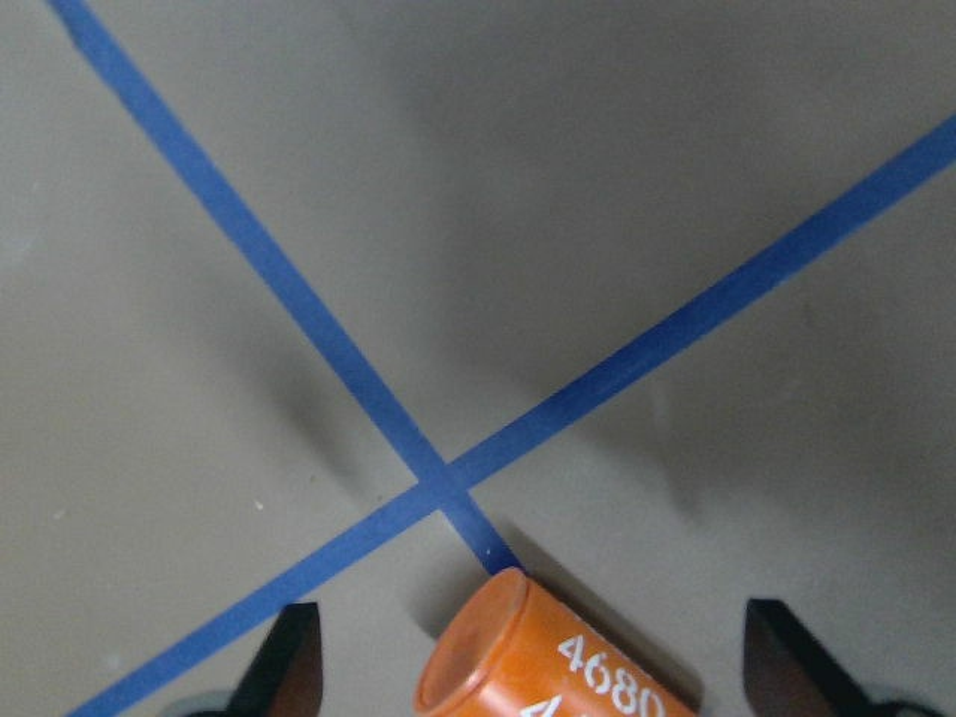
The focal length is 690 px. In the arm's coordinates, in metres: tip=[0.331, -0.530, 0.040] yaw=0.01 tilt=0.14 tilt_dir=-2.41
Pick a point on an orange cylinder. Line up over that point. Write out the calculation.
Orange cylinder: pixel (545, 663)
Going straight down, the gripper lands at: (539, 533)
Error right in the image ≈ 0.002 m
Error up in the image ≈ -0.018 m
Image right, in the arm's axes = (cos(yaw), sin(yaw)) = (cos(0.01), sin(0.01)) = (1.000, 0.010)
Image up, in the arm's axes = (-sin(yaw), cos(yaw)) = (-0.010, 1.000)
Move = error right × image right + error up × image up = 0.002 × (1.000, 0.010) + (-0.018) × (-0.010, 1.000) = (0.002, -0.018) m
New position = tip + move = (0.331, -0.530) + (0.002, -0.018) = (0.333, -0.548) m
Distance to move = √(0.002² + (-0.018)²) = 0.018 m
Already lined up (within 0.02 m)? 0.018 < 0.02, so yes
